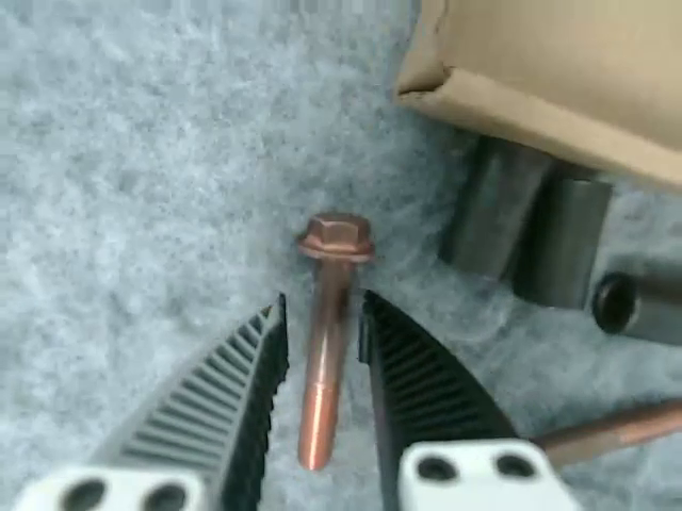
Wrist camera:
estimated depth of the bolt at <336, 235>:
12.9 cm
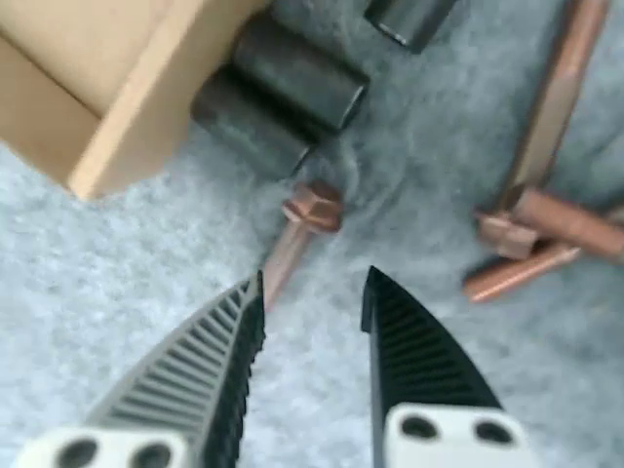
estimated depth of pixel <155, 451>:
7.2 cm
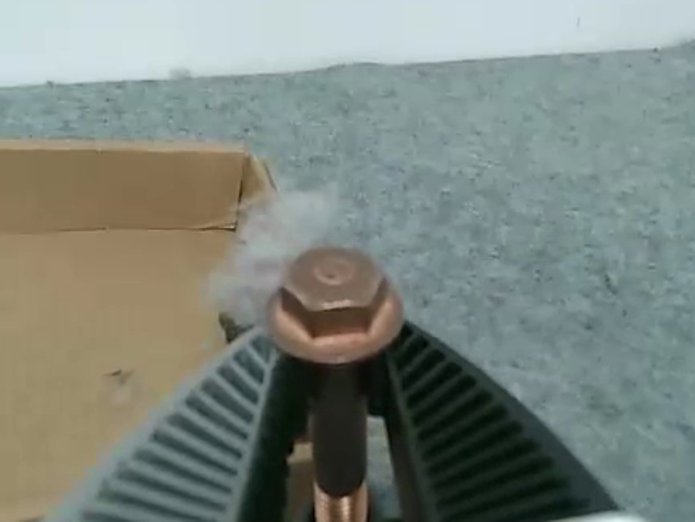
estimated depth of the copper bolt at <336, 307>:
11.2 cm
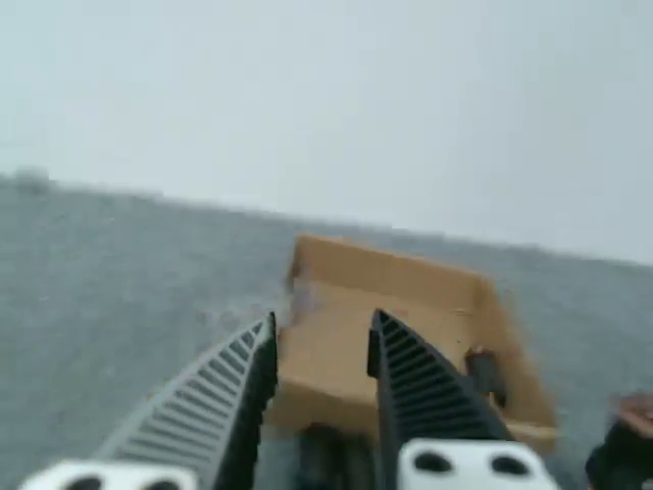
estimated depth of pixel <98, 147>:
40.1 cm
